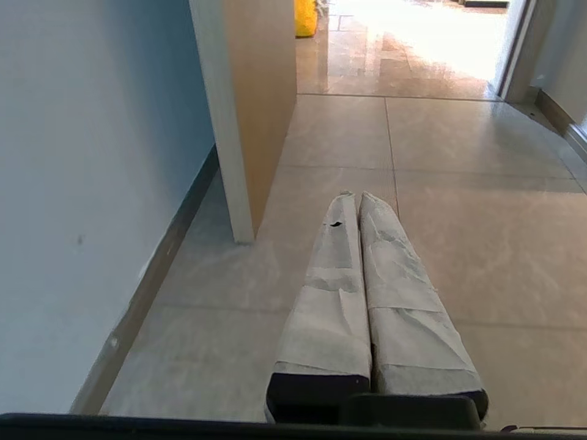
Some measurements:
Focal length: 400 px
**Question:** The floor tiles at 509,257 — depth? (in m)
**Answer:** Roughly 1.0 m

**Question:** Check whether the distance from the camera to point 352,169 is below 3 m. (Y/N)
**Answer:** Y

**Question:** At what distance from the camera does point 431,206 appear? (in m)
**Answer:** Roughly 1.2 m

**Question:** From this vantage point, how far off is point 557,194? (in m)
**Answer:** Roughly 1.2 m

